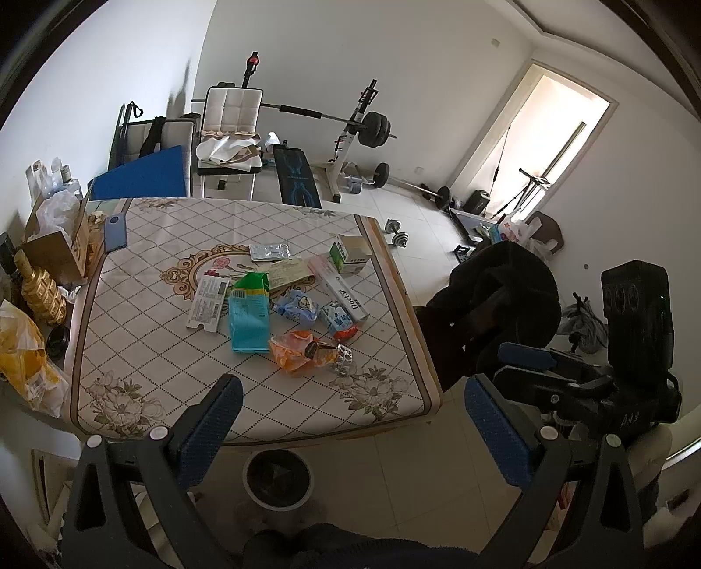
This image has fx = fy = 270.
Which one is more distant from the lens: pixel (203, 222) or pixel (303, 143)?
Pixel (303, 143)
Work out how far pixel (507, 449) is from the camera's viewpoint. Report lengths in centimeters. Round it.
7 cm
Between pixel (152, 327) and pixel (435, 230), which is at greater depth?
Pixel (435, 230)
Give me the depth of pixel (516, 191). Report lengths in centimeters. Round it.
337 cm
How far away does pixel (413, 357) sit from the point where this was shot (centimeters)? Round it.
67 cm
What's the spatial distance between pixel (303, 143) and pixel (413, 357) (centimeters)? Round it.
237 cm
